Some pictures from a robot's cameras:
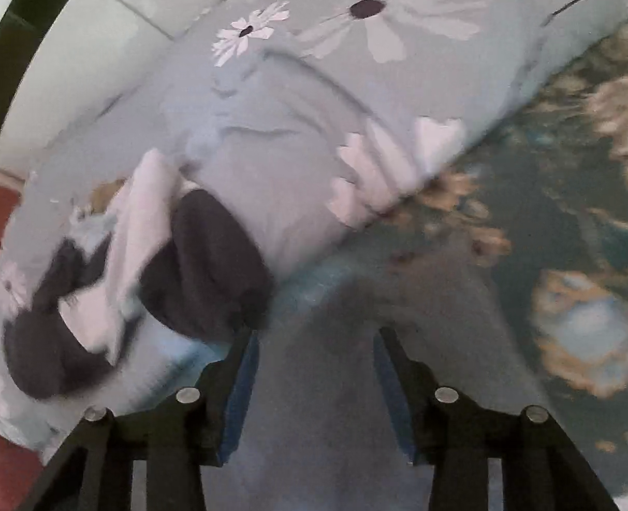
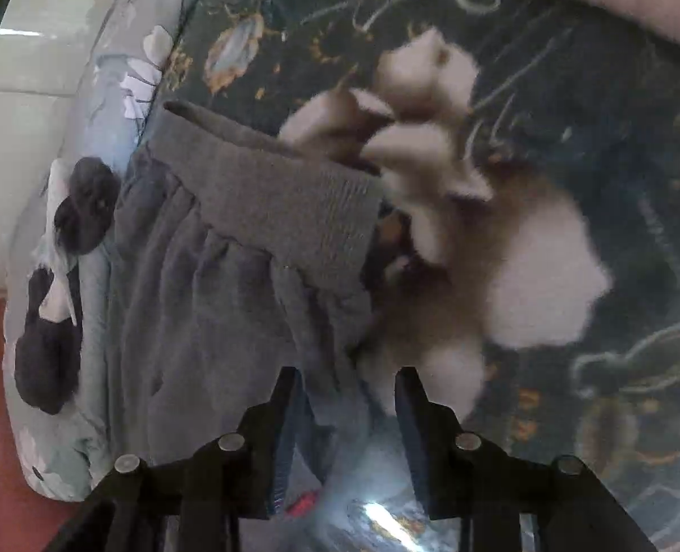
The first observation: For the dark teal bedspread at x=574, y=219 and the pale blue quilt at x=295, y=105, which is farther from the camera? That would be the pale blue quilt.
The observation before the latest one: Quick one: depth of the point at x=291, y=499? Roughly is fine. I'd estimate 206 mm.
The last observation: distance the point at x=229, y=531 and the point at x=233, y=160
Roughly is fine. approx 169 mm
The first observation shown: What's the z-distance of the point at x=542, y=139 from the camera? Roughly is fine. The point at x=542, y=139 sits about 176 mm away.
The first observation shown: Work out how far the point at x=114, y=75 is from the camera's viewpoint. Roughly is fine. The point at x=114, y=75 sits about 930 mm away.
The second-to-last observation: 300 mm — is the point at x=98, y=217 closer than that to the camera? No
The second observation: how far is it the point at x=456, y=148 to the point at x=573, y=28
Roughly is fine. Around 68 mm, point to point.
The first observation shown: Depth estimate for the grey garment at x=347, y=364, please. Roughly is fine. 221 mm from the camera.
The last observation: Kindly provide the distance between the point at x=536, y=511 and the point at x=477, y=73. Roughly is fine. My estimate is 138 mm.
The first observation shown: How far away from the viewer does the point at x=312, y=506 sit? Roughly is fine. 195 mm.
